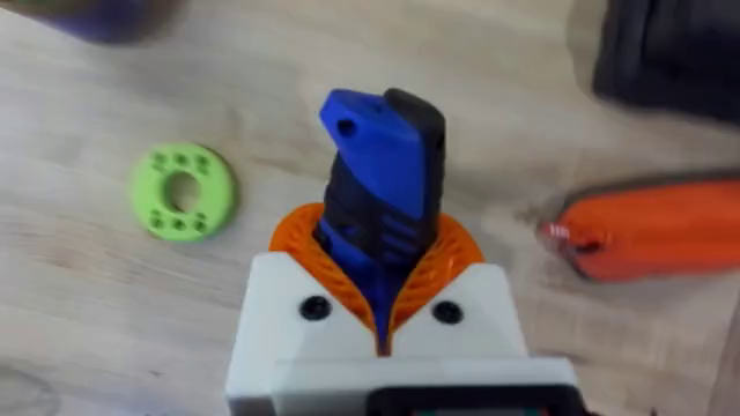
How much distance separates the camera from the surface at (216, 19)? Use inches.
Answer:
The depth is 15.6 inches.
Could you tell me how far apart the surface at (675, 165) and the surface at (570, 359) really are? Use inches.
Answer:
About 8.5 inches apart.
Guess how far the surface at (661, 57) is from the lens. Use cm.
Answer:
Its depth is about 32.8 centimeters.
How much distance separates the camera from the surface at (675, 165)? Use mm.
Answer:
Its depth is about 411 millimeters.
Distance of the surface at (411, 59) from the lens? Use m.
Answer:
0.402 meters from the camera.
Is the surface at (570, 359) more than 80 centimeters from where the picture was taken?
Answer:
Nope.
